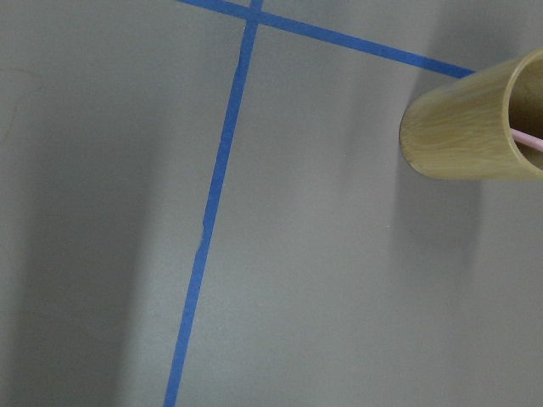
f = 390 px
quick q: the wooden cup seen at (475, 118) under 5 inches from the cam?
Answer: nope
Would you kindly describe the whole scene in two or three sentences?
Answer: The photo shows a mostly bare grey surface crossed by thin blue lines. At the upper right, a tan, cup-like container is partly cut off by the edge of the photo, and something thin and pink can be seen inside it.
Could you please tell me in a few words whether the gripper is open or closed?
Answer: Can't tell; no gripper is visible.
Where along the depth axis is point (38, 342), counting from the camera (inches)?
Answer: about 12.9 inches
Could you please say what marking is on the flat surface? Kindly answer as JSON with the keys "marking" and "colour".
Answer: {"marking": "thin lines", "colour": "blue"}
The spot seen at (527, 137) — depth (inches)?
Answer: about 10.6 inches
